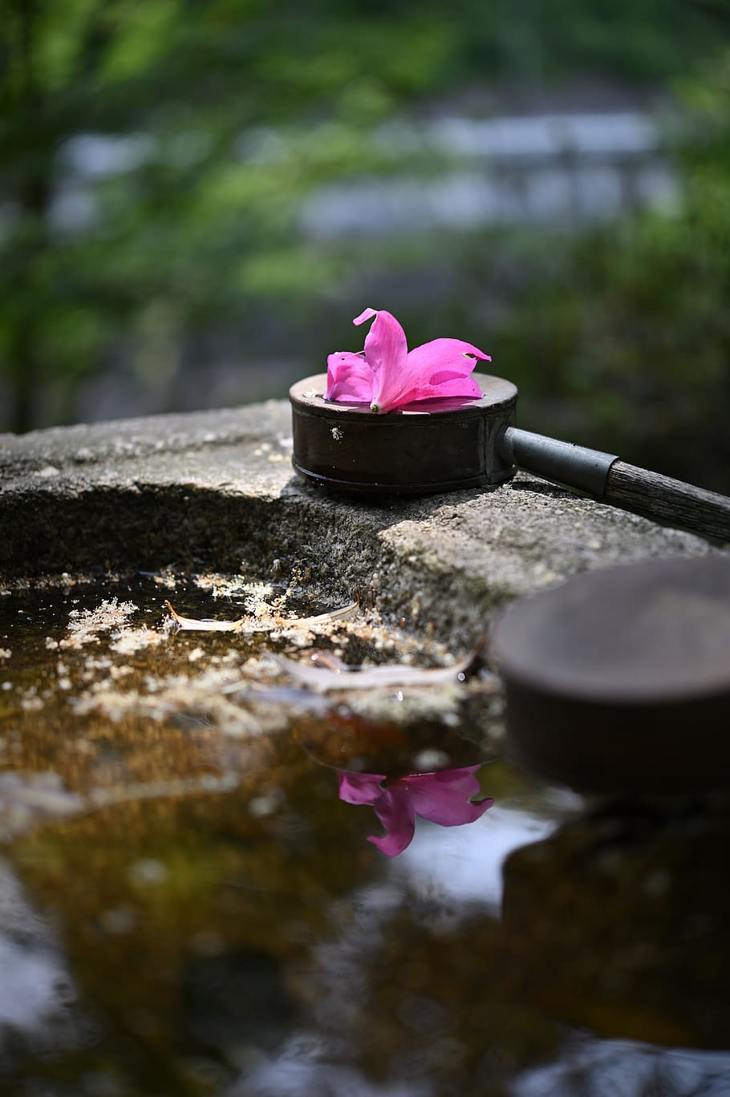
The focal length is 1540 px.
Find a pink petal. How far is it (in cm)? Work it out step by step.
Location: (429, 374)
Opposite edges: (373, 394), (486, 354)
Size in the image = √((486 − 373)² + (394 − 354)²) = 120 px
True size ≈ 4.2 cm
Distance from the camera = focal length × true size / size in the image = 1540 × 4.2 / 120 = 53.9 cm
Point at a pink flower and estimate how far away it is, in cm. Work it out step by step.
Location: (399, 367)
Opposite edges: (327, 370), (489, 361)
Size in the image = √((489 − 327)² + (370 − 361)²) = 162 px
True size ≈ 5.8 cm
Distance from the camera = focal length × true size / size in the image = 1540 × 5.8 / 162 = 55.1 cm
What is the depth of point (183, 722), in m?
0.481
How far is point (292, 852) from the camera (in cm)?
42.6
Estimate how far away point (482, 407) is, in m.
0.549
